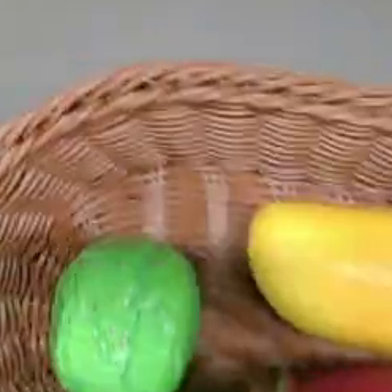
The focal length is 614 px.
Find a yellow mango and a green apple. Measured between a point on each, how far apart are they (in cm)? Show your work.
Yellow mango: pixel (385, 282), depth ≈ 24.8 cm
Green apple: pixel (125, 329), depth ≈ 23.8 cm
Gap in the image plane ≈ 10.6 cm
Depth gap = 24.8 − 23.8 = 1.0 cm
Total distance = √(gap in the image plane² + depth gap²) = √(10.6² + 1.0²) = 10.6 cm
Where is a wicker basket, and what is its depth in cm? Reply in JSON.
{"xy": [199, 87], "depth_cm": 24.2}
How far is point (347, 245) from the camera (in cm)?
25.1
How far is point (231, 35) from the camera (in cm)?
30.9
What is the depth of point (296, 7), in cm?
30.8
